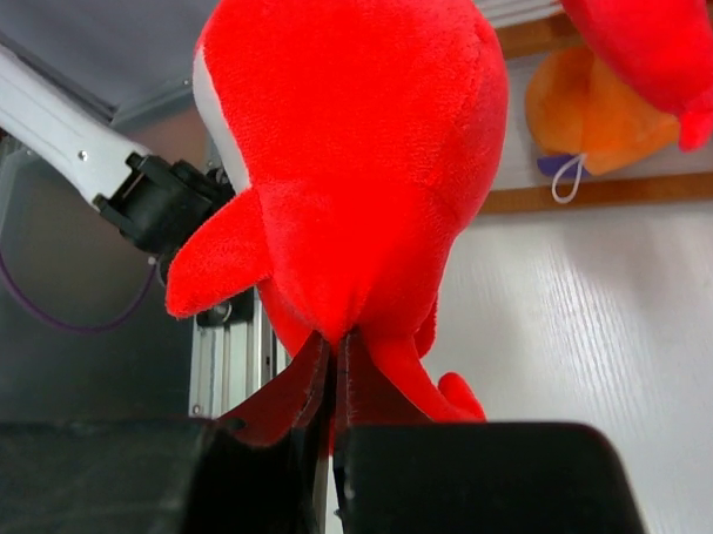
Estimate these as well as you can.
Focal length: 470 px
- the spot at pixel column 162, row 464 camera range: 1.2 inches.
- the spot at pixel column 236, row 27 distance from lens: 5.2 inches.
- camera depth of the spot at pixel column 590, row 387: 13.4 inches.
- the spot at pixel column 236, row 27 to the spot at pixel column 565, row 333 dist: 12.7 inches.
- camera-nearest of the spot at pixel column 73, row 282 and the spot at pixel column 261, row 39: The spot at pixel column 261, row 39.
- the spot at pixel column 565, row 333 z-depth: 14.1 inches.
